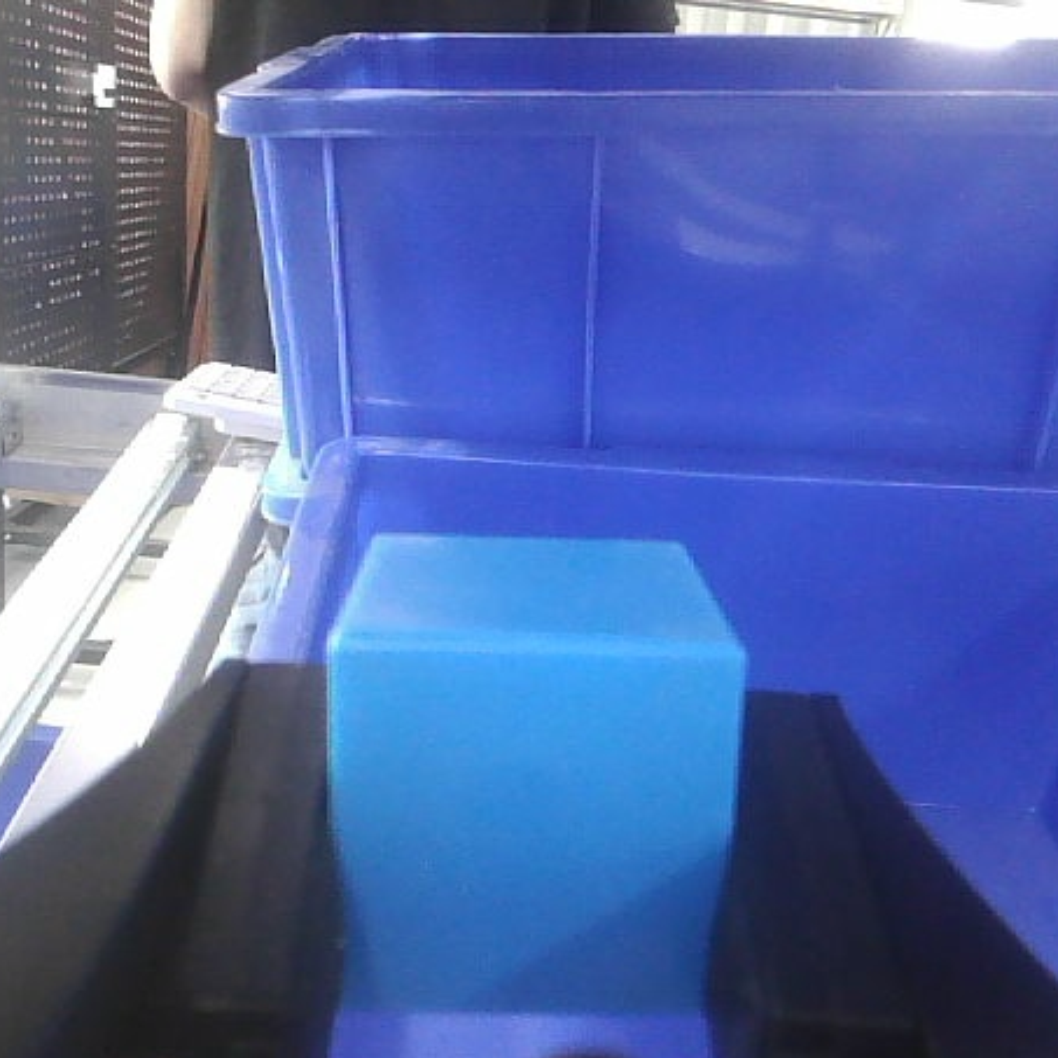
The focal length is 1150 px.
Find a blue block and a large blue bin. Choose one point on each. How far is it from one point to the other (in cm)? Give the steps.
Blue block: at (538, 701), depth ≈ 9.4 cm
Large blue bin: at (865, 251), depth ≈ 43.1 cm
Gap in the image plane ≈ 17.3 cm
Depth gap = 43.1 - 9.4 = 33.7 cm
Total distance = sqrt(gap in the image plane^2 + depth gap^2) = sqrt(17.3^2 + 33.7^2) = 37.9 cm
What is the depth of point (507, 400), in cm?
46.3
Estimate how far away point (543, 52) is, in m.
0.73
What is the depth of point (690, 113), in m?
0.41
